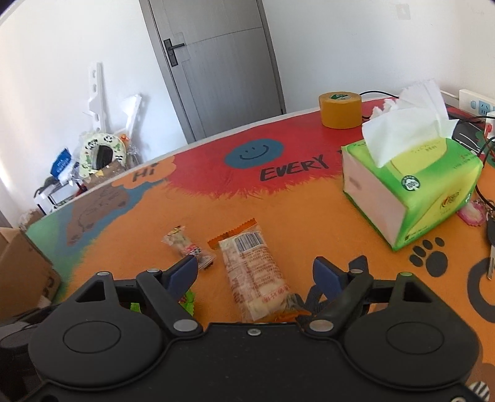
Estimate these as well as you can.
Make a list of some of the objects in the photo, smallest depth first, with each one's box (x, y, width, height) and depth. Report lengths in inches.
green tissue pack: [342, 138, 141, 112], 5.5 in
packaged bread snack: [209, 219, 88, 104], 6.1 in
packaged bread snack: [162, 226, 54, 43], 8.8 in
yellow tape roll: [319, 92, 43, 37], 13.7 in
white plastic bracket: [88, 62, 19, 71], 51.1 in
brown cardboard box: [84, 160, 42, 30], 56.6 in
blue plastic package: [50, 148, 21, 30], 57.8 in
gray door: [149, 0, 136, 140], 60.2 in

